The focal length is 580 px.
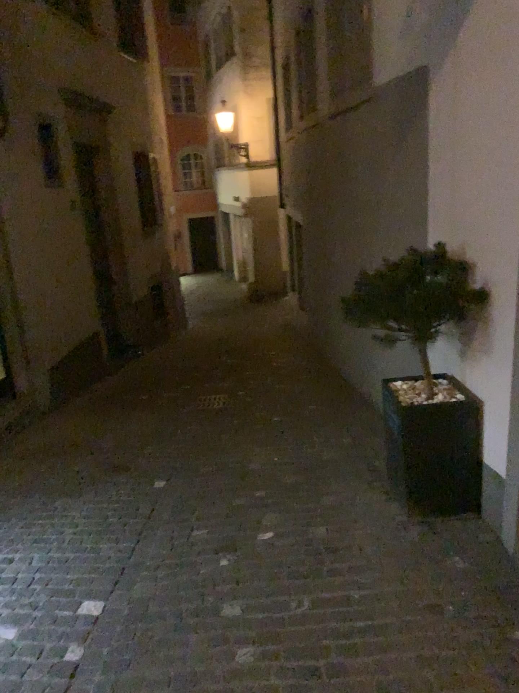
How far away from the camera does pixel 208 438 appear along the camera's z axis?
4984mm

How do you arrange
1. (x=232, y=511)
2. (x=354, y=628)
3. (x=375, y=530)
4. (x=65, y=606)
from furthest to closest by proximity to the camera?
1. (x=232, y=511)
2. (x=375, y=530)
3. (x=65, y=606)
4. (x=354, y=628)

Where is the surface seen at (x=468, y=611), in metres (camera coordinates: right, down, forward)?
(0.88, 1.14, 2.41)

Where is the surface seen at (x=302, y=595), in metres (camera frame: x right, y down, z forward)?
(0.20, 1.17, 2.63)

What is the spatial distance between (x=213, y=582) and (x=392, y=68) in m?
3.53

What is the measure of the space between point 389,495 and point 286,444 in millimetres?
1318

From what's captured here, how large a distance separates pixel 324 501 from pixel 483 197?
2.00m

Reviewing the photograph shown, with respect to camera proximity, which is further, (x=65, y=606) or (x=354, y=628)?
(x=65, y=606)

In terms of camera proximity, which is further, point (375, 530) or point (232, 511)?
point (232, 511)

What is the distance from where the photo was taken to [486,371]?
119 inches

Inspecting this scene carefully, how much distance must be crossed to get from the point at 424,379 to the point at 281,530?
1.18 metres

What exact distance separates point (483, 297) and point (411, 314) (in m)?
0.41

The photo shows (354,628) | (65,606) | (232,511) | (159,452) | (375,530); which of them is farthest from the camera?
(159,452)

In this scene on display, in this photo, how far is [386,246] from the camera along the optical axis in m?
4.47

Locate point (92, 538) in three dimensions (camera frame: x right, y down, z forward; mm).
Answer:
(-960, 1152, 3320)

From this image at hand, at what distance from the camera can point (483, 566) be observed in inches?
108

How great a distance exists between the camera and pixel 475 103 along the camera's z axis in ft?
9.20

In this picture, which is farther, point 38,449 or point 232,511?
point 38,449

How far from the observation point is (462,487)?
3.23m

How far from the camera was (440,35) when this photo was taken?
3.19 meters

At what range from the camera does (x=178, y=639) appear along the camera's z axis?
7.97 feet

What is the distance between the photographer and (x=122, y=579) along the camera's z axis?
9.50 feet

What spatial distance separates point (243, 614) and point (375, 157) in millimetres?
3504
